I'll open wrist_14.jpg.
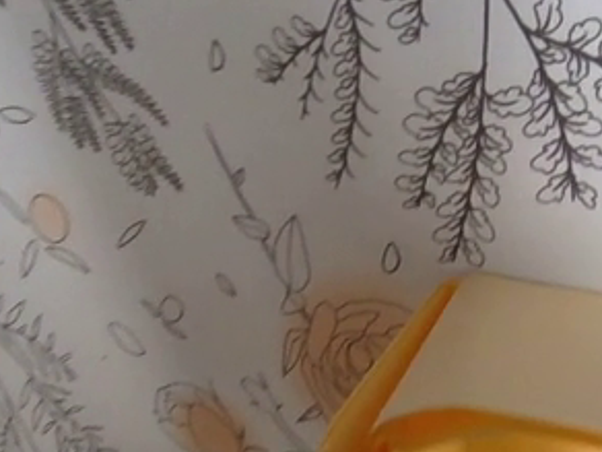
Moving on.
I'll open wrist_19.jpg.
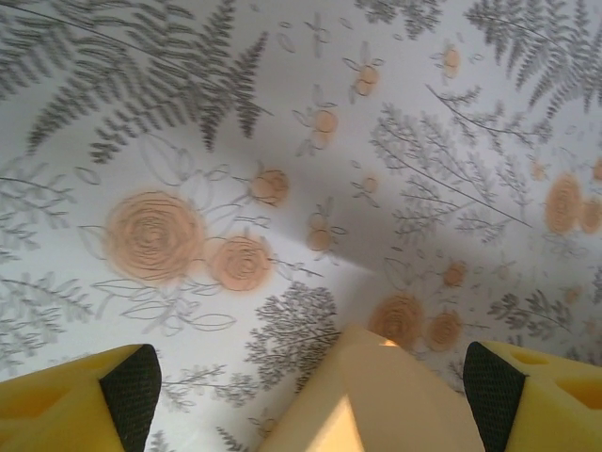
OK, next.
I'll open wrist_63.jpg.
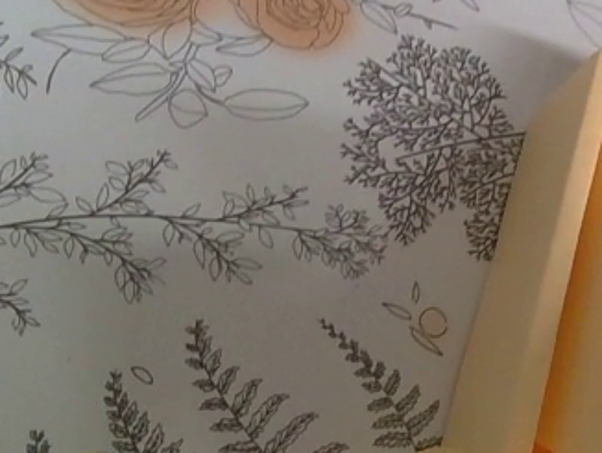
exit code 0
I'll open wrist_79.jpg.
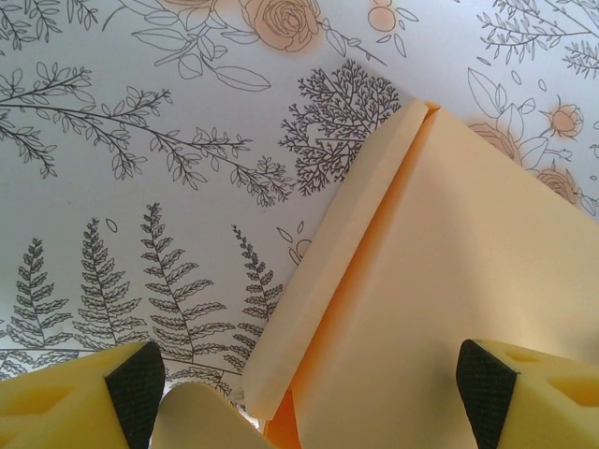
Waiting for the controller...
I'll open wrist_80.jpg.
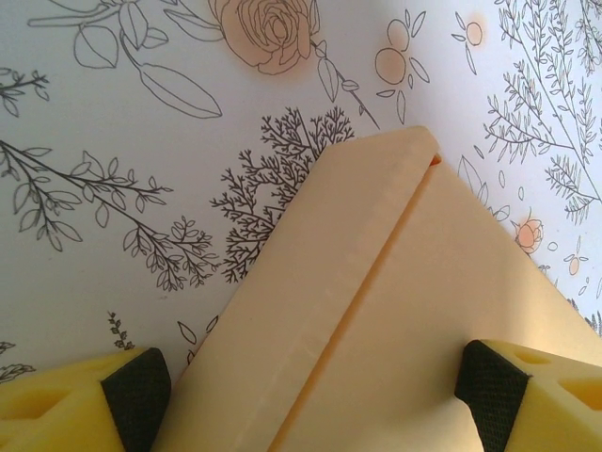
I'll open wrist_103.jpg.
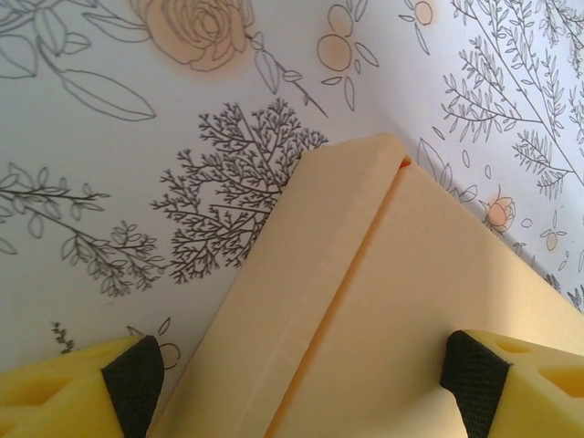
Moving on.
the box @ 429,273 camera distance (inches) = 3.5
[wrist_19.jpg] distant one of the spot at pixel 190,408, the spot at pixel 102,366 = spot at pixel 190,408
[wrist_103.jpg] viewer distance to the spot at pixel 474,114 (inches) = 5.7
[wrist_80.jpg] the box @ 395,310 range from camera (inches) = 3.1
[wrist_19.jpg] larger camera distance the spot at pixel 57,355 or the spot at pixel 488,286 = spot at pixel 488,286
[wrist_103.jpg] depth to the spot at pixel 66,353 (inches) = 3.4
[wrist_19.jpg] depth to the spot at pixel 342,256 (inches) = 8.0
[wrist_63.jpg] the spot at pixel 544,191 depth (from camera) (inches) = 6.3
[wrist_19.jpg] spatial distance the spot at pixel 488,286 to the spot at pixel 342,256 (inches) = 4.9
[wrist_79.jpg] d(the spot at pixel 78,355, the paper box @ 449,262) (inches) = 4.7
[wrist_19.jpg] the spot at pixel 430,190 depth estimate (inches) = 8.8
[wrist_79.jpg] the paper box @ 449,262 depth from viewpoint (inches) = 4.1
